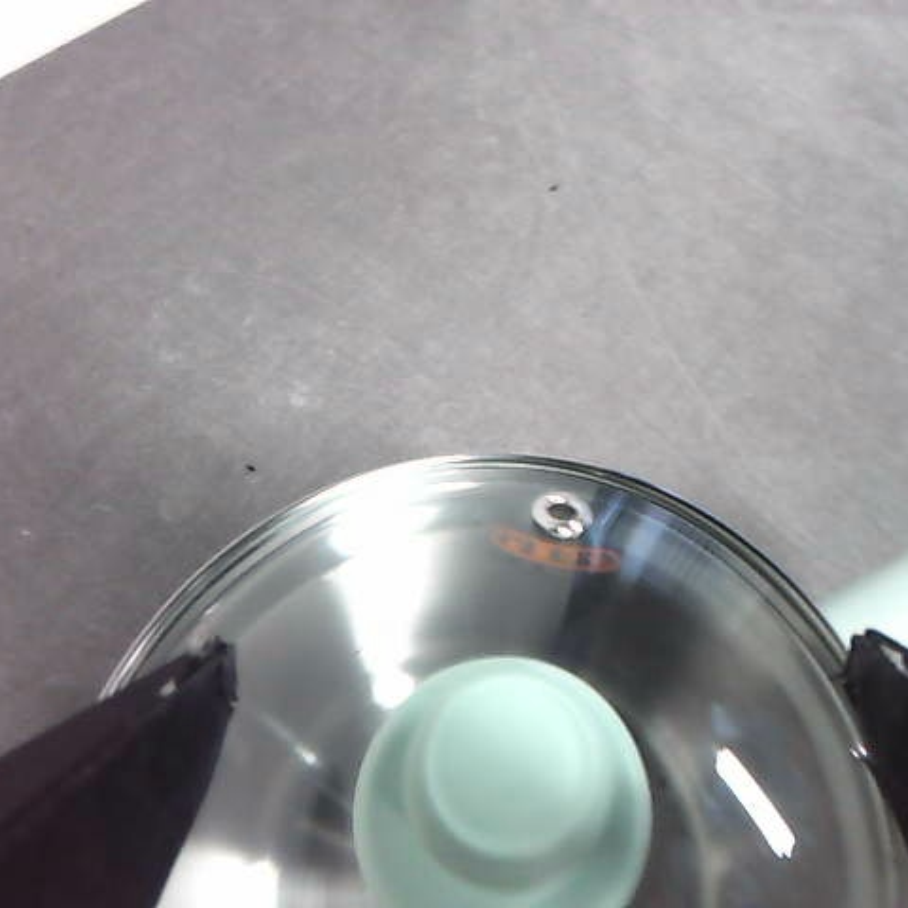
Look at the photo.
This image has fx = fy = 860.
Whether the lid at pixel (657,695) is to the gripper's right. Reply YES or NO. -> YES.
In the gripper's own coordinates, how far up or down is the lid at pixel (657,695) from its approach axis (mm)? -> Down: 51 millimeters.
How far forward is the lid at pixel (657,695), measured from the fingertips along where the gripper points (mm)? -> 62 millimeters.
